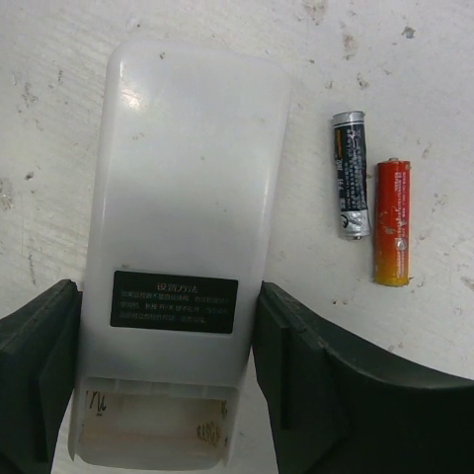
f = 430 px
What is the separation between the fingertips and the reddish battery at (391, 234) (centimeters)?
7.8
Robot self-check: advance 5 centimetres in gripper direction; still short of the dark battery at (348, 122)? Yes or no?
No
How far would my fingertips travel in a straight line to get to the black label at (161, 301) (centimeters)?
2.3
